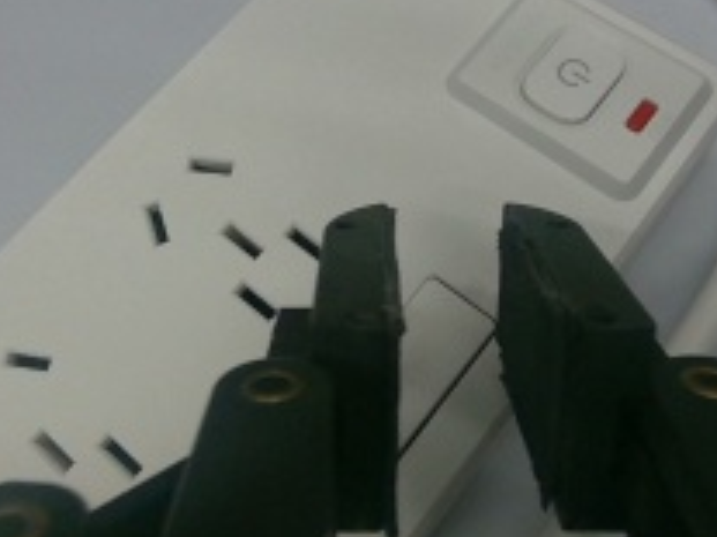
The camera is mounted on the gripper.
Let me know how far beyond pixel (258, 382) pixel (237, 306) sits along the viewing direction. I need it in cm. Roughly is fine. 5 cm
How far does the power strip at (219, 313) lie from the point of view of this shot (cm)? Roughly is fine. 12 cm
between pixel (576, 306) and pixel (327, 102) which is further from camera Pixel (327, 102)
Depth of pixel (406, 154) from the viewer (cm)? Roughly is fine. 13 cm
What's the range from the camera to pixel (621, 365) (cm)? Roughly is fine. 7 cm
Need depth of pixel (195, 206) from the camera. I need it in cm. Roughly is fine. 13 cm
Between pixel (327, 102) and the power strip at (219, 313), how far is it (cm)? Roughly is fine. 4 cm
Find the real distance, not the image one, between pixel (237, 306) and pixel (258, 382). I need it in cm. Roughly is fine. 5 cm
